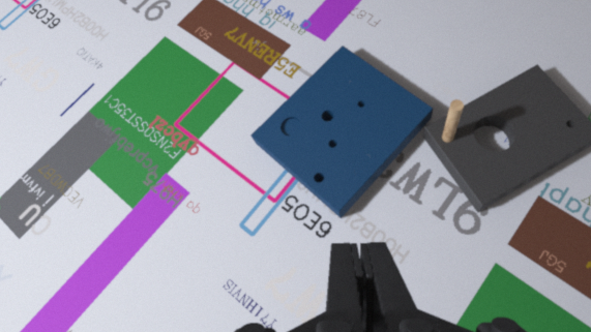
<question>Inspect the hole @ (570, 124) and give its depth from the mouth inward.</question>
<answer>about 4 mm</answer>
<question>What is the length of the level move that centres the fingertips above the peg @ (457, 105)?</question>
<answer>about 136 mm</answer>
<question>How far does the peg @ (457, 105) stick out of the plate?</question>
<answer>about 50 mm</answer>
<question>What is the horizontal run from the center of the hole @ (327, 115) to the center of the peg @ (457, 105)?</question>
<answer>about 92 mm</answer>
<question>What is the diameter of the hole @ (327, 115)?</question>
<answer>about 10 mm</answer>
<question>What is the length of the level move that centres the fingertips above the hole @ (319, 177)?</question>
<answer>about 103 mm</answer>
